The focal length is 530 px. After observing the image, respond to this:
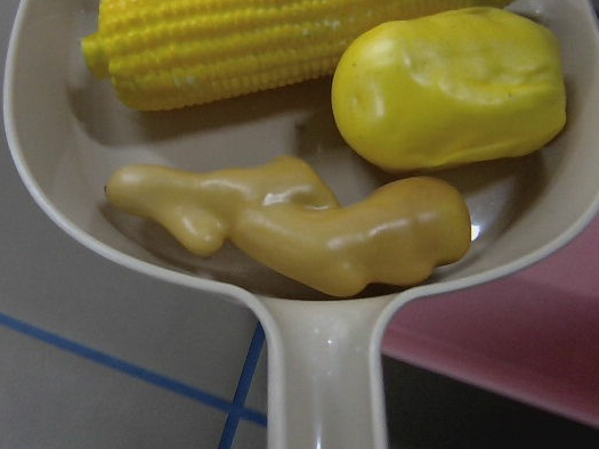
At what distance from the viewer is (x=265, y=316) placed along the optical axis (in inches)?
5.40

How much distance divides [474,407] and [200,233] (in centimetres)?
32.5

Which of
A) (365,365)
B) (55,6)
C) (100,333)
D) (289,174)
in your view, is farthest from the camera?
(100,333)

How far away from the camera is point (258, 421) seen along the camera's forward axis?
1.436 ft

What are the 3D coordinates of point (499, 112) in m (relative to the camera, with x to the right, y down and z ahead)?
(0.065, -0.037, 0.175)

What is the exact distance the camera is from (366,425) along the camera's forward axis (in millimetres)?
128

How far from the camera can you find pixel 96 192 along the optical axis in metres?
0.191

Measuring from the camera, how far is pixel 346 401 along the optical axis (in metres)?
0.130

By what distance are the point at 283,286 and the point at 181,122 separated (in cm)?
7.9

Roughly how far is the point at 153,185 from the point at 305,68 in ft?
0.235

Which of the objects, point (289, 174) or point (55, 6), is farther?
point (55, 6)

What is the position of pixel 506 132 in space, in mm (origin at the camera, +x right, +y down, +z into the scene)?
(69, -31, 180)

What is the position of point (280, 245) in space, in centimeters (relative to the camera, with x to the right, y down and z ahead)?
(-0.6, 0.6, 16.3)

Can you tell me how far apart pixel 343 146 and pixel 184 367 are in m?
0.315

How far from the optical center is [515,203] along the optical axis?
19.5cm

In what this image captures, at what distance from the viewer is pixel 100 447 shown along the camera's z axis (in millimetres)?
453

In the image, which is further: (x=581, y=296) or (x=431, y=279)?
(x=581, y=296)

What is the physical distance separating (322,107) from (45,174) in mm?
104

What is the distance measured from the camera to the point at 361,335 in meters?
0.136

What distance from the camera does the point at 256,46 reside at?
0.613 ft

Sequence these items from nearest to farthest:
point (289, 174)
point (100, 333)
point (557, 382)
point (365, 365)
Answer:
point (365, 365), point (289, 174), point (557, 382), point (100, 333)

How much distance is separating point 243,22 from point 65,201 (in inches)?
3.38

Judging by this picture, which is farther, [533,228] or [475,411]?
[475,411]
